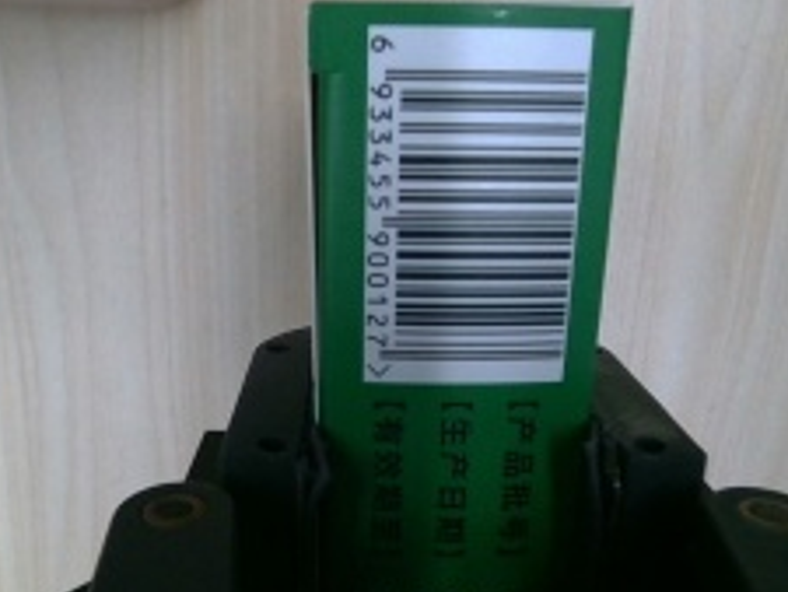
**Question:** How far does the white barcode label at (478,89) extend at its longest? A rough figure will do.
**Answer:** Approximately 4 cm

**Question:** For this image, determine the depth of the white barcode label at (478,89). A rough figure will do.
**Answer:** Approximately 7 cm

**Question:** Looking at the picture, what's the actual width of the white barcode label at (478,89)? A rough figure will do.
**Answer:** Approximately 2 cm

